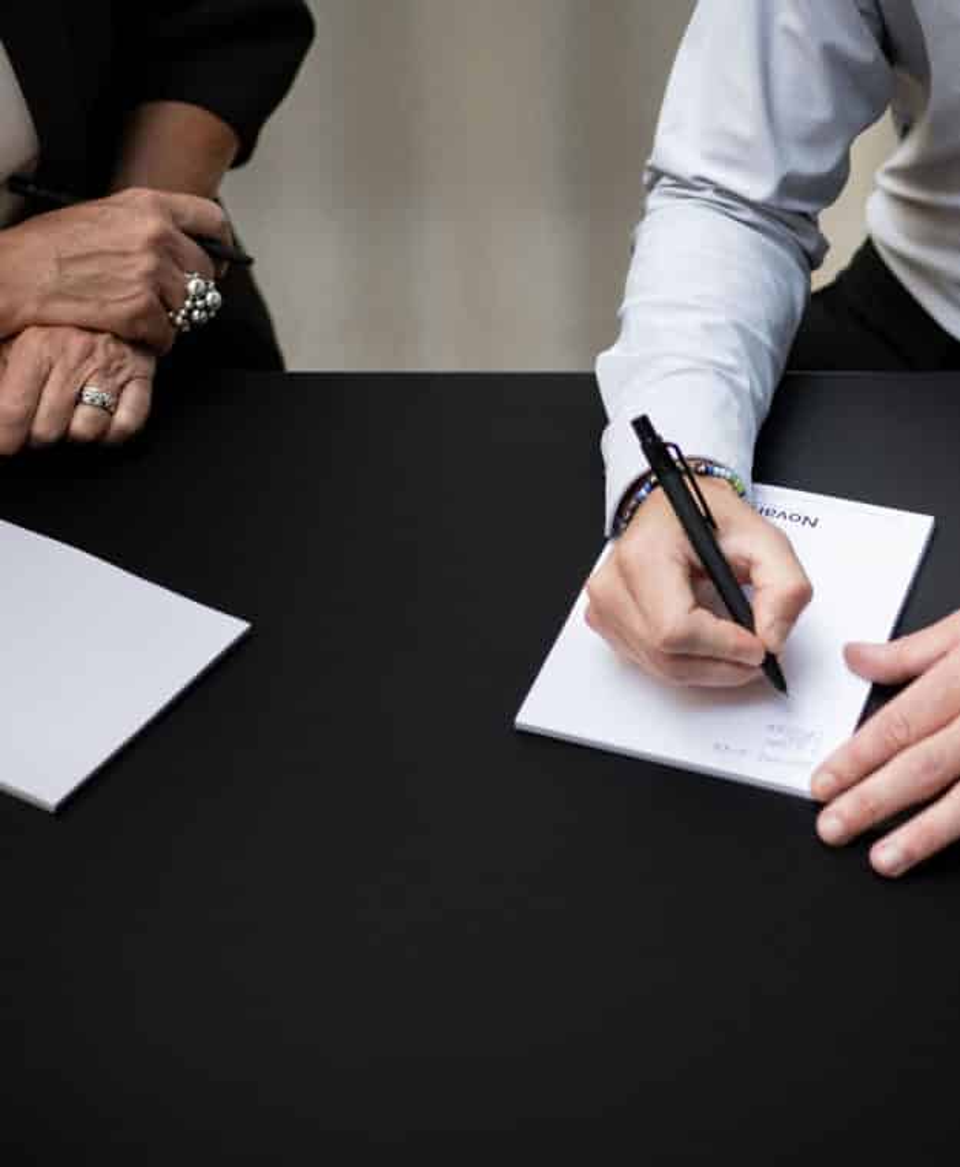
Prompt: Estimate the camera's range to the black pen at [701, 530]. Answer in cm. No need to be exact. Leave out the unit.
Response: 96

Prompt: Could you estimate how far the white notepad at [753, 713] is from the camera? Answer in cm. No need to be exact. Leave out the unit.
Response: 92

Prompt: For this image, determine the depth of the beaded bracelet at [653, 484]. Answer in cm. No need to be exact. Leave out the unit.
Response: 101

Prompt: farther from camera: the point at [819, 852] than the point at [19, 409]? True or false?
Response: False

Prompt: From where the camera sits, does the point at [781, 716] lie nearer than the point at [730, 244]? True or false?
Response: True

